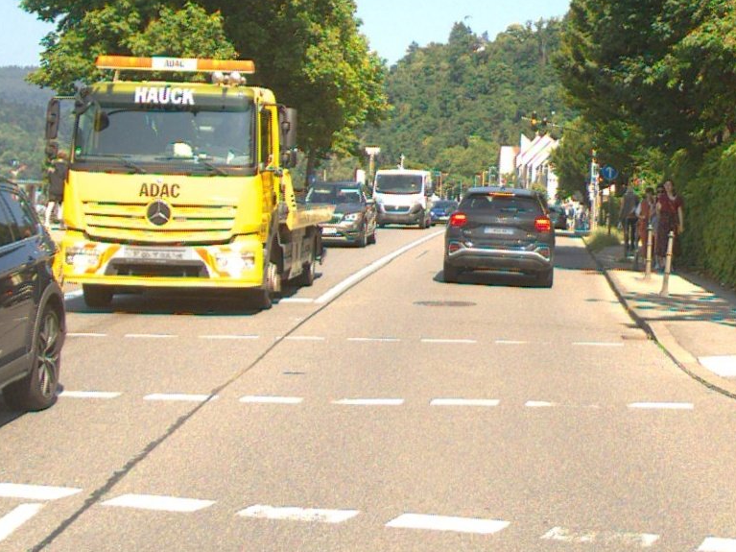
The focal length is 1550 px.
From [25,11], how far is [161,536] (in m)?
59.8

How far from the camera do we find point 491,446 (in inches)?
352

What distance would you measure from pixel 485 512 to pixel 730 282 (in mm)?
18554

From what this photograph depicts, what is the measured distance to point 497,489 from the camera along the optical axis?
25.1 ft

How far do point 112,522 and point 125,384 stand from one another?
16.5ft

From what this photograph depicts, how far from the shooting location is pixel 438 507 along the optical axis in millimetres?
7255

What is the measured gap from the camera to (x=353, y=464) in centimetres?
845

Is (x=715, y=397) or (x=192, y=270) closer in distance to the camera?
(x=715, y=397)

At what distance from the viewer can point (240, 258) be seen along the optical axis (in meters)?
18.1

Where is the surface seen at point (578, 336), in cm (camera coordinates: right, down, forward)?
(222, 61, 1631)

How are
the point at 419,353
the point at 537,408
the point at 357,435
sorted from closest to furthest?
the point at 357,435 < the point at 537,408 < the point at 419,353

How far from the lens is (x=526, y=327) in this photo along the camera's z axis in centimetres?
1715

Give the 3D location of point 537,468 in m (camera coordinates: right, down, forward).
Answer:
(0.90, 0.97, 8.25)

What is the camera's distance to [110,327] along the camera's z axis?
16588 millimetres

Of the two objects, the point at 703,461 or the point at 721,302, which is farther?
the point at 721,302

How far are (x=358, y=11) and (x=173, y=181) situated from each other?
52223 mm

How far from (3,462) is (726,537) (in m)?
4.01

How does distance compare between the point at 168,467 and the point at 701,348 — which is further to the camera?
the point at 701,348

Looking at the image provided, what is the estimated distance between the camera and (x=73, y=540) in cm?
683

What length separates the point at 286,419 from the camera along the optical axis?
398 inches

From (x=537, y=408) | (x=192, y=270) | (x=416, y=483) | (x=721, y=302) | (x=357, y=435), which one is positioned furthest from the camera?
(x=721, y=302)

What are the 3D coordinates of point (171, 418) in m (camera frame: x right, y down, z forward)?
(-1.25, 0.87, 10.23)

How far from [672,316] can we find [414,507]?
11.0 metres
